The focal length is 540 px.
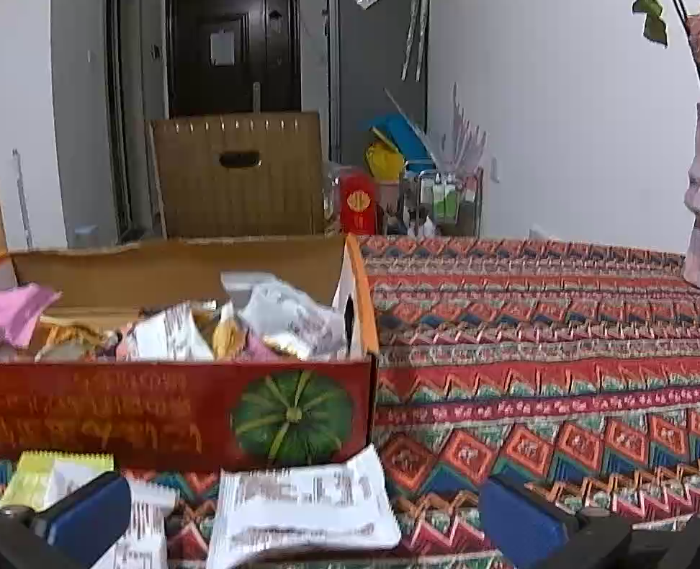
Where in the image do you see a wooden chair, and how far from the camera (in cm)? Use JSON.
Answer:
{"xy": [238, 178], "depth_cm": 116.9}

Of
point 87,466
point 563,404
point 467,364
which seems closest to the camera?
point 87,466

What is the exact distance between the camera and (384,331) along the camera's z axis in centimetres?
43.3

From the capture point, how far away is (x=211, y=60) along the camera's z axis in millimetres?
4367

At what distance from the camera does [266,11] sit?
426.1 centimetres

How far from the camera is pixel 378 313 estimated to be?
469mm

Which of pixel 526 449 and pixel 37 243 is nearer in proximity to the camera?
pixel 526 449

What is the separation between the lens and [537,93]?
146.4cm

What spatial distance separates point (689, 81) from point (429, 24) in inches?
89.80

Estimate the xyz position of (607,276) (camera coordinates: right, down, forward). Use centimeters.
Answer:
(31.2, -1.6, 59.8)

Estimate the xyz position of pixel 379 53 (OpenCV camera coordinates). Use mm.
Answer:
(185, -1310, 2839)

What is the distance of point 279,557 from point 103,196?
3343 mm

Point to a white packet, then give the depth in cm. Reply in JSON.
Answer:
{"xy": [306, 509], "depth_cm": 21.6}

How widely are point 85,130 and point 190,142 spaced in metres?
2.12

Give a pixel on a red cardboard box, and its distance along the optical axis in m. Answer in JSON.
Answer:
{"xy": [119, 408], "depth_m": 0.238}

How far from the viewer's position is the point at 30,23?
7.126 ft

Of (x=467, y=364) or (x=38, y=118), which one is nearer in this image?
(x=467, y=364)

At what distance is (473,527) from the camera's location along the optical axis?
0.23 metres

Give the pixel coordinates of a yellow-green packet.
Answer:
(47, 473)

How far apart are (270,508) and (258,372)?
0.200 feet

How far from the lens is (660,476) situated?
25.4 cm
